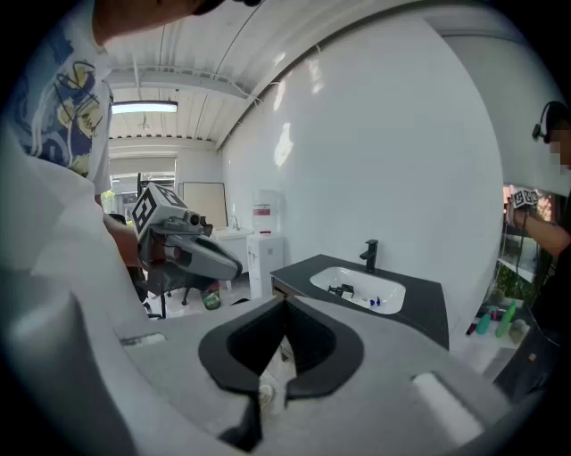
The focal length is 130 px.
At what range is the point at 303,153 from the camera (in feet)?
3.463

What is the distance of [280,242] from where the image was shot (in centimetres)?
133.0

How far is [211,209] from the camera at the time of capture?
280.2 centimetres

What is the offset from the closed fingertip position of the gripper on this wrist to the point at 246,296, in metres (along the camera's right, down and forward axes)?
(-0.522, 0.837, 1.506)

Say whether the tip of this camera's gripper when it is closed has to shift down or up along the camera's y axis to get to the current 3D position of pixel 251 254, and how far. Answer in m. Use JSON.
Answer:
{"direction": "down", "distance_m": 0.205}

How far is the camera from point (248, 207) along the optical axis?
1.954 meters

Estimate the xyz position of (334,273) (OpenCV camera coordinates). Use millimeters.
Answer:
(288, 279, 773)

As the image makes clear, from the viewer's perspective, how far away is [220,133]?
8.175 feet

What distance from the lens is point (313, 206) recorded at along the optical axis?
1040 mm

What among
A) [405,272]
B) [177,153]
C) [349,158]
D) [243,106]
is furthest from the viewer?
[177,153]

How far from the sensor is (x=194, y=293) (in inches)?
61.04

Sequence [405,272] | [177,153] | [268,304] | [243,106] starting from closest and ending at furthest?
[268,304] < [405,272] < [243,106] < [177,153]

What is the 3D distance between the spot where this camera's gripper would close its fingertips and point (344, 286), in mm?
706

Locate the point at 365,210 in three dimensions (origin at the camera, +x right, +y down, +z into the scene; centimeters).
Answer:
(47.2, -10.8, 73.8)

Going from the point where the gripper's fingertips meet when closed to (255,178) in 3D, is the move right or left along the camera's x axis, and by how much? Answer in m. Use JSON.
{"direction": "left", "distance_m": 0.416}

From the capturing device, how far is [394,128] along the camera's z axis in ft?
1.716

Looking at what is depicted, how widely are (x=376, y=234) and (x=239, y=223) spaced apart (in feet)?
6.838

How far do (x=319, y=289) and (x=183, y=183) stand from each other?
335.3 cm

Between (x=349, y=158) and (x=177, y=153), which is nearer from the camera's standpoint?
(x=349, y=158)

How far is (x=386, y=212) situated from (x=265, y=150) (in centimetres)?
146.3

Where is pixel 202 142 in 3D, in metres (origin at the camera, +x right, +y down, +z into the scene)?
(-2.178, -2.201, 2.761)

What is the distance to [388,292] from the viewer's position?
539mm

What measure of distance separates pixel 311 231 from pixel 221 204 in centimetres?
261.8

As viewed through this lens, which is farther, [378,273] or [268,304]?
[378,273]

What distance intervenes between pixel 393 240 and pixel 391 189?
0.285 meters

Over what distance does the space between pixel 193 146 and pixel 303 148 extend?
3.260 meters

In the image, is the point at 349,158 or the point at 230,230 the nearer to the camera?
the point at 349,158
